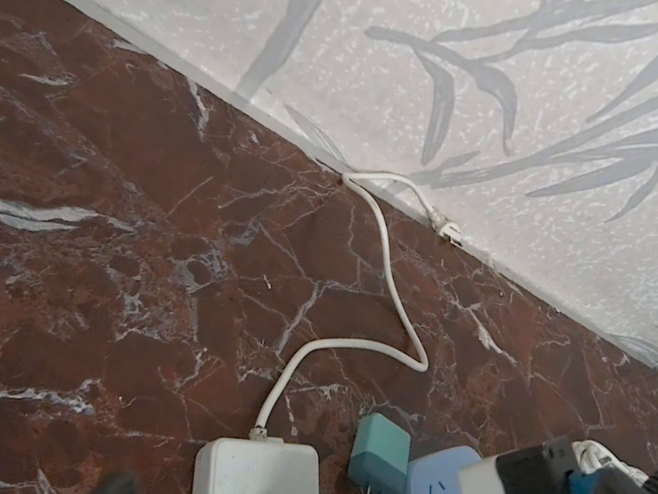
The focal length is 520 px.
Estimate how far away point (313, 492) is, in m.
0.348
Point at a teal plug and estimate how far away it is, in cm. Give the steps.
Position in the image: (382, 443)
Endpoints: (350, 456), (408, 463)
Size in pixels = √((408 - 350)² + (463 - 456)²) = 58 px
Physical size ≈ 4.8 cm
Depth = focal length · physical size / size in pixels = 520 · 4.8 / 58 = 43.0 cm
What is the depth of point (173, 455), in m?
0.331
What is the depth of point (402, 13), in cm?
48.2
